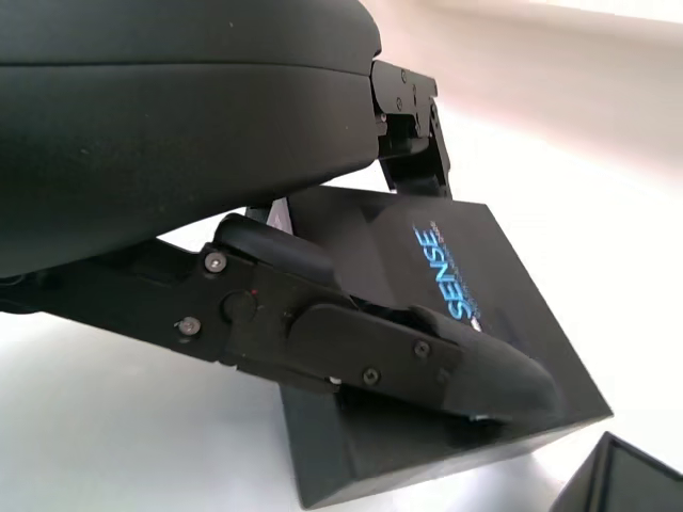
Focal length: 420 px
| depth to the box located at (630,479) (cm) | 9.9 |
| the spot at pixel (156,398) depth value (cm) | 13.1 |
| Distance (the box located at (630,479), the spot at pixel (492,480)) (cm) | 4.3 |
| the spot at pixel (123,400)–the spot at pixel (225,438) distance (cm) | 3.5 |
| distance from camera to the spot at pixel (202,410) (cm) | 13.1 |
| the spot at pixel (602,494) vs the spot at pixel (225,438) closest | spot at pixel (602,494) |
| the spot at pixel (123,400) distance from lens (cm) | 12.9 |
| camera-to-spot at pixel (492,480) distance (cm) | 13.1 |
